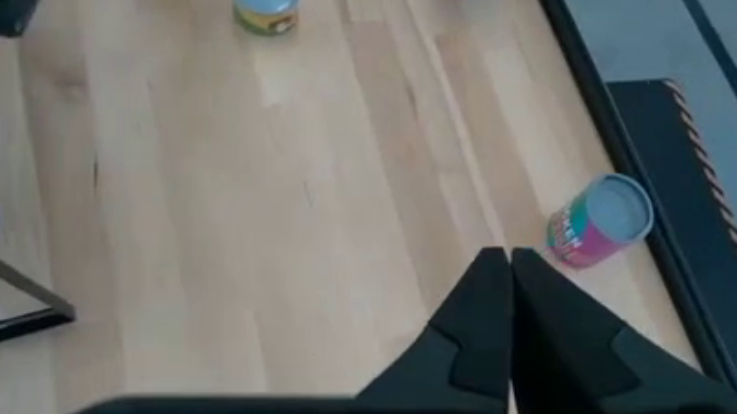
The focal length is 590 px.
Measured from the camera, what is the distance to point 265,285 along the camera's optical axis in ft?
1.66

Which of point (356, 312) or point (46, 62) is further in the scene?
point (46, 62)

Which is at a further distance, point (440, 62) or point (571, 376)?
point (440, 62)

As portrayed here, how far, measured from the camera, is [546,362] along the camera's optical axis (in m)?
0.07

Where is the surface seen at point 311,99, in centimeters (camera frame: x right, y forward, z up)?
(-5.3, 57.3, 10.4)

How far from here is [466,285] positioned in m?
0.09

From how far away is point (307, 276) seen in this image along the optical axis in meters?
0.51

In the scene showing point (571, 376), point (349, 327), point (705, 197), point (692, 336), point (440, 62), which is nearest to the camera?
point (571, 376)

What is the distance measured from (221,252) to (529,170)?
0.30 meters

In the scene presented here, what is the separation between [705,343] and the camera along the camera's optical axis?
20.85 inches

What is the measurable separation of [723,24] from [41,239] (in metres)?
2.18

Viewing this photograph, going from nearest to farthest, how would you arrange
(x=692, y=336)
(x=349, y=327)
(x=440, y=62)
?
(x=349, y=327) < (x=692, y=336) < (x=440, y=62)

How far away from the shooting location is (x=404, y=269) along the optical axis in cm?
52.7

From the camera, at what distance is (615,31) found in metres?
1.81

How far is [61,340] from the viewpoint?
471 millimetres

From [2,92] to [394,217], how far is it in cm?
32.5

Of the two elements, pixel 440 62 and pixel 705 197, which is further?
pixel 705 197

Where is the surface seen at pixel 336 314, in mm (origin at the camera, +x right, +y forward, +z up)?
(-25, 505, -89)

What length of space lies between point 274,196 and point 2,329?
21.4 cm

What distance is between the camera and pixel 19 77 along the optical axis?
49.3 centimetres

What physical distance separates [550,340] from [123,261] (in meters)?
0.48

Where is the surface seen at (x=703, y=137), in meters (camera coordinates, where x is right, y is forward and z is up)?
(1.046, 1.717, 0.215)
